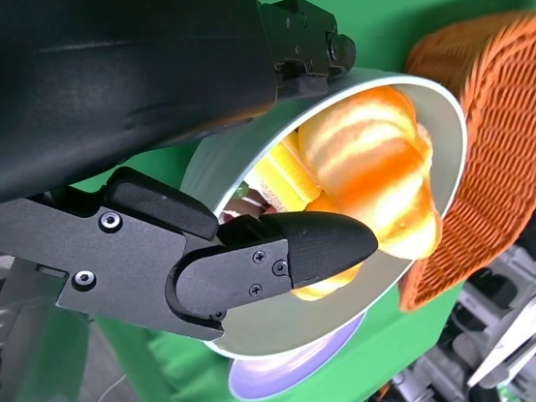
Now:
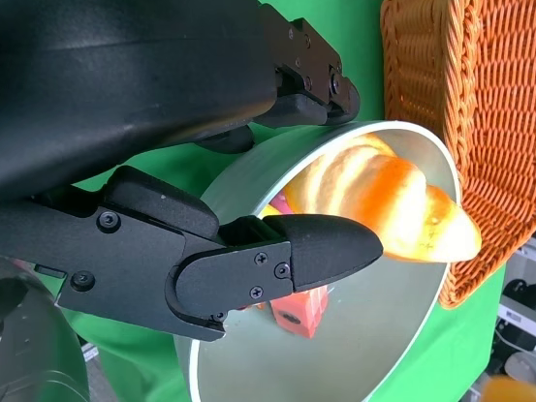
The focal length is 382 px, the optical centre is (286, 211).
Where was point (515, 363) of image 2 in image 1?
[462, 341]
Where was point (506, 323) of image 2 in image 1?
[463, 306]
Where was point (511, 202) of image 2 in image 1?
[484, 228]
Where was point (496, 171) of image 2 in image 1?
[479, 198]
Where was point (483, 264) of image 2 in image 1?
[444, 279]
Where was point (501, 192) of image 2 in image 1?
[478, 216]
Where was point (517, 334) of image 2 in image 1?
[469, 319]
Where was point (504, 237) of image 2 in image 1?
[469, 258]
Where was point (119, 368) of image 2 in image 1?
hidden
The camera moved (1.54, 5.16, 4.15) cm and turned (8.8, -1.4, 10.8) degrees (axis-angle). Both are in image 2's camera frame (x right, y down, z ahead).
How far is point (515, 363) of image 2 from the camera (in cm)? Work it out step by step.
Same point in image 1: (462, 341)
Lens distortion: small
Without the rotation = (462, 341) rotated by (-8.8, 1.4, -10.8) degrees = (513, 372)
Disparity in y = 372 - 363 = 9 px, too small to triangulate
Estimated depth ~ 177.4 cm
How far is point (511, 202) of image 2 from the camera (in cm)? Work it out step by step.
Same point in image 1: (484, 228)
Lens distortion: small
Without the rotation = (484, 228) rotated by (-8.8, 1.4, -10.8) degrees = (504, 248)
Disparity in y = 248 - 202 = 46 px
Pixels from centre = 248 - 211 = 37 px
Depth = (focal length * move down - pixels from centre * move ahead) / disparity = (382 * 5.16 - 37 * 4.15) / 46 = (1971.12 - 153.55) / 46 = 1817.57 / 46 = 39.5 cm
